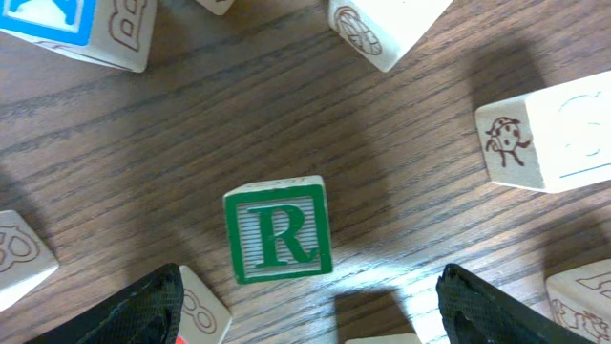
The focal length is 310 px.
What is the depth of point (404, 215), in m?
0.120
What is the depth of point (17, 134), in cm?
12.2
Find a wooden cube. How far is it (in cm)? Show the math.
Position in the image: (544, 129)
Opposite edges: (541, 91), (567, 190)
Size in pixels = √((567 − 541)² + (190 − 91)²) = 102 px
Physical size ≈ 3.0 cm
Depth = focal length × physical size / size in pixels = 310 × 3.0 / 102 = 9.1 cm
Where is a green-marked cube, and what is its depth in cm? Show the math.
Position in the image: (277, 216)
Opposite edges: (229, 235), (327, 223)
Size in pixels = √((327 − 229)² + (235 − 223)²) = 99 px
Physical size ≈ 2.9 cm
Depth = focal length × physical size / size in pixels = 310 × 2.9 / 99 = 9.1 cm
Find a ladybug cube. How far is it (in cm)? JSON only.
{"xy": [383, 27], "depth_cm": 8.8}
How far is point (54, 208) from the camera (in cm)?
12.3
